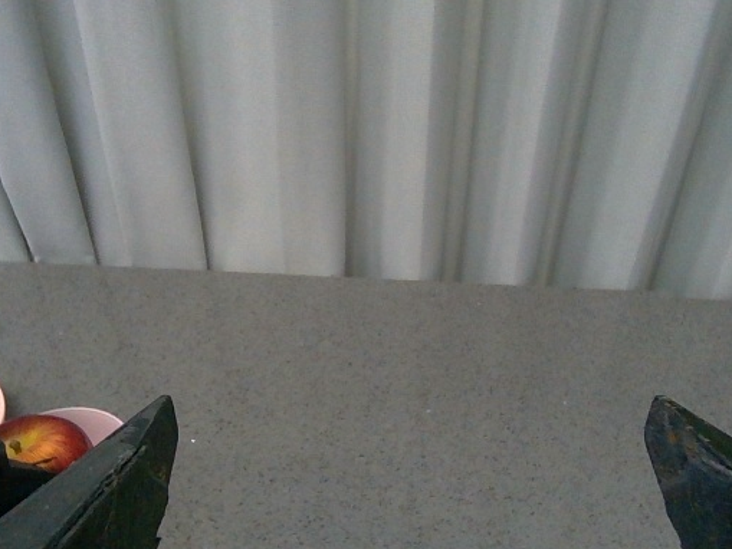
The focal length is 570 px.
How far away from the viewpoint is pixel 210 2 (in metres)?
0.574

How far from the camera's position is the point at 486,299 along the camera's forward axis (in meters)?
0.680

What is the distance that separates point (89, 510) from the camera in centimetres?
7.1

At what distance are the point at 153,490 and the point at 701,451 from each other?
83 millimetres

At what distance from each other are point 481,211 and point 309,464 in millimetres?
388

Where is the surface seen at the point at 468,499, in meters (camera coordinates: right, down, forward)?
(0.077, 0.170, 0.430)

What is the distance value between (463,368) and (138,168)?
1.385 feet

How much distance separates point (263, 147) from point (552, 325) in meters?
0.378

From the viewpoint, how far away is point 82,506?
7.0 centimetres

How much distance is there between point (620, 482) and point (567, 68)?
0.407 m

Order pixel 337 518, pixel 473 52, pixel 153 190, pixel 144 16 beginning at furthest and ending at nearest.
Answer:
pixel 153 190 > pixel 473 52 > pixel 144 16 > pixel 337 518

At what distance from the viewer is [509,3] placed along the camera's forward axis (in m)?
0.585

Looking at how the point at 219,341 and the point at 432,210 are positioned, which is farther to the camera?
the point at 432,210

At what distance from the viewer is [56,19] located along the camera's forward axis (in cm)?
58.8

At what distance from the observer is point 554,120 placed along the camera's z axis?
62.6cm

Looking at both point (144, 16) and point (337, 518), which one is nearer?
point (337, 518)

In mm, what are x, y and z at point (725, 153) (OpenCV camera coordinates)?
(400, -135, 644)

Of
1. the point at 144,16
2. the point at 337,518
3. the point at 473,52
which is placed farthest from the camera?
the point at 473,52

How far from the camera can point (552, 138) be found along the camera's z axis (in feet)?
2.092

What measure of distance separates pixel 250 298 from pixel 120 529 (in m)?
0.598

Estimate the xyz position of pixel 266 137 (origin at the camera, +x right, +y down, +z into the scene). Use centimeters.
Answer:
(-11.0, -15.2, 63.5)

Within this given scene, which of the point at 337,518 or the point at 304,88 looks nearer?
the point at 337,518

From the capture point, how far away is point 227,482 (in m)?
0.438
